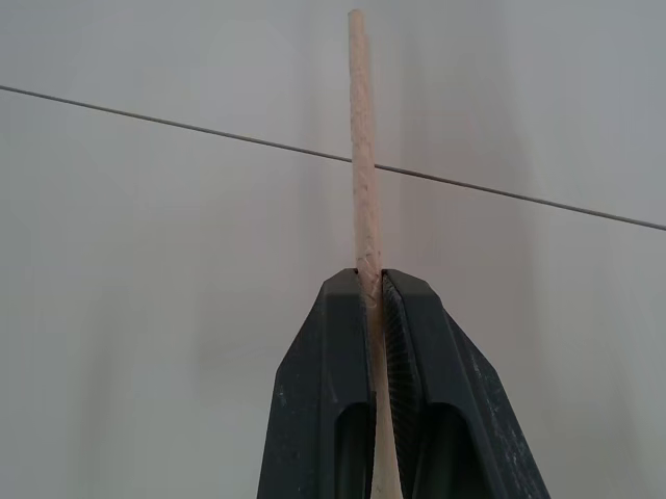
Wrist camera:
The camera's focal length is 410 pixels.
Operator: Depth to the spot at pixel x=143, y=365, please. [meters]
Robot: 0.114 m.
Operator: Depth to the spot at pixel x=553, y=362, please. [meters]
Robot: 0.119 m.
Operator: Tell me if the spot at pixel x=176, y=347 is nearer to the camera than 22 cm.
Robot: Yep.
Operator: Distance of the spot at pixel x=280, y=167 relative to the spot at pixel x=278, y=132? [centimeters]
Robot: 1.3 cm.
